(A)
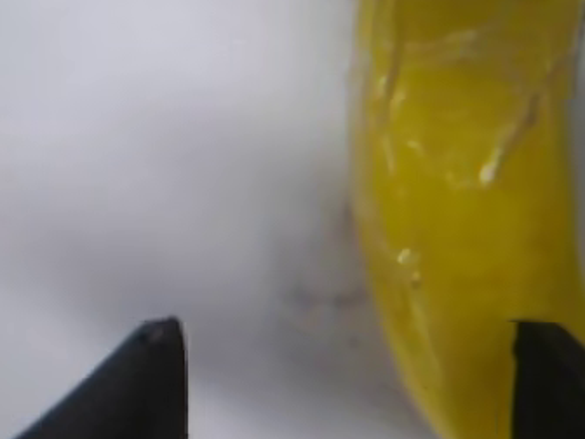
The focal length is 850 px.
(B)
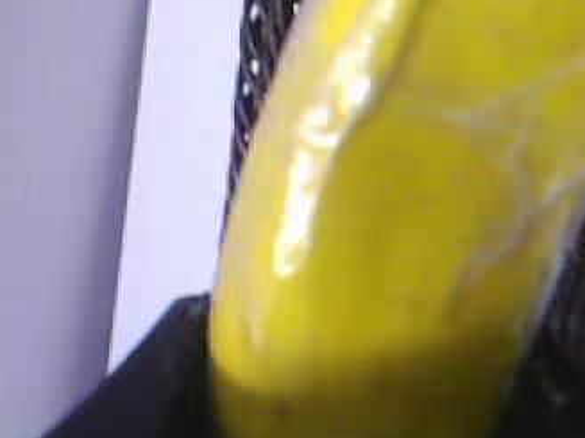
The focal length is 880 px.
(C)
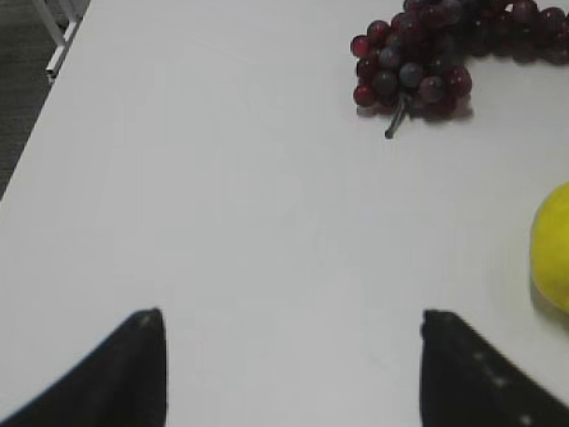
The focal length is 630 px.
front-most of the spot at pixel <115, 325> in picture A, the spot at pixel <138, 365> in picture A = the spot at pixel <138, 365> in picture A
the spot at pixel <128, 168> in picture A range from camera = 0.125 m
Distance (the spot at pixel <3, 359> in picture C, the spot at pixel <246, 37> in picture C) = 0.321 m
